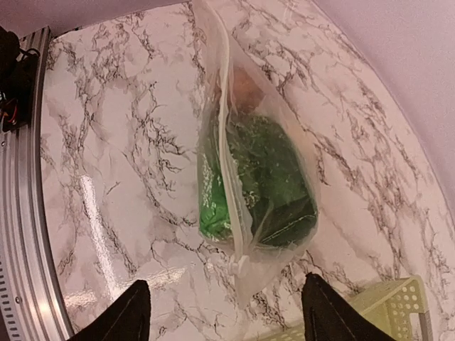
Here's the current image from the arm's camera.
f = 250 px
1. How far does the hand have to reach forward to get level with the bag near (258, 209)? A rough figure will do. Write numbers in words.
seven centimetres
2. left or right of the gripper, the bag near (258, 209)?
right
